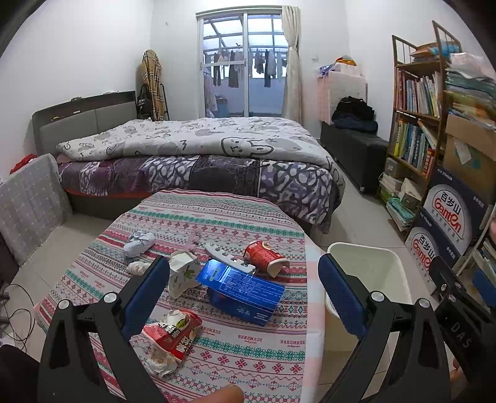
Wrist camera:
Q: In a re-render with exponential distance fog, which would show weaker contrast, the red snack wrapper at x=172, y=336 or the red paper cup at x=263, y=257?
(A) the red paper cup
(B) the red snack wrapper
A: (A)
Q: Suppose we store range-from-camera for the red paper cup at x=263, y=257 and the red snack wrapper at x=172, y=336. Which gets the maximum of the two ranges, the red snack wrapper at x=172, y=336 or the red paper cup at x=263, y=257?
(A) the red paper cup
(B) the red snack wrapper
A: (A)
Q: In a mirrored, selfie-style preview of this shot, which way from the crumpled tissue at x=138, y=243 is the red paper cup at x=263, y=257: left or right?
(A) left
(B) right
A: (A)
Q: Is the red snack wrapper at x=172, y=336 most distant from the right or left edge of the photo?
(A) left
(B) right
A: (B)
